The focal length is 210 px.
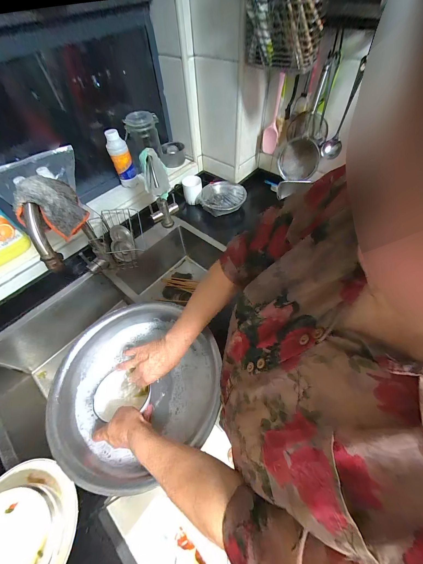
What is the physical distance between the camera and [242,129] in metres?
0.760

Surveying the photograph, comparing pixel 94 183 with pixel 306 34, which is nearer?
pixel 306 34

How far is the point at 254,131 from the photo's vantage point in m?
0.812

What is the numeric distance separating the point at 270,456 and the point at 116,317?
0.437m

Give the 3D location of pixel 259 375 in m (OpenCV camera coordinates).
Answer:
(0.057, 0.113, 0.257)

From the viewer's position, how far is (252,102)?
0.716 metres

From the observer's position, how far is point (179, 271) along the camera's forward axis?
923 millimetres

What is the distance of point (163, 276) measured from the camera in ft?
2.985

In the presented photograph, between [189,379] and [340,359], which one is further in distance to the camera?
[189,379]

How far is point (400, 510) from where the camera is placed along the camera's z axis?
130 mm

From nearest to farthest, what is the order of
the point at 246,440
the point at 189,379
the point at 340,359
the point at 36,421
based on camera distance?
1. the point at 340,359
2. the point at 246,440
3. the point at 189,379
4. the point at 36,421

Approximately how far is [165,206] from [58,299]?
0.474 meters

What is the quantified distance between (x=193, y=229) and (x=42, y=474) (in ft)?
2.486

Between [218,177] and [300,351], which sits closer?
[300,351]

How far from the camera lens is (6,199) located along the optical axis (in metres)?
0.615

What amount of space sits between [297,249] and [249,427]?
8.22 inches

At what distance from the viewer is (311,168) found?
0.789 meters

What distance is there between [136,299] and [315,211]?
22.87 inches

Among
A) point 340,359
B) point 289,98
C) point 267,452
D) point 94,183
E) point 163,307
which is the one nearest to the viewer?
point 340,359

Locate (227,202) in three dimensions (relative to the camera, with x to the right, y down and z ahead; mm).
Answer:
(62, -309, 828)

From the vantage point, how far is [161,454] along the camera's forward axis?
310 millimetres

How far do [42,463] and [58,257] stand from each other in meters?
0.411

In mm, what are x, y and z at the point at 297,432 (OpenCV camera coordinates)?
(77, 136, 192)
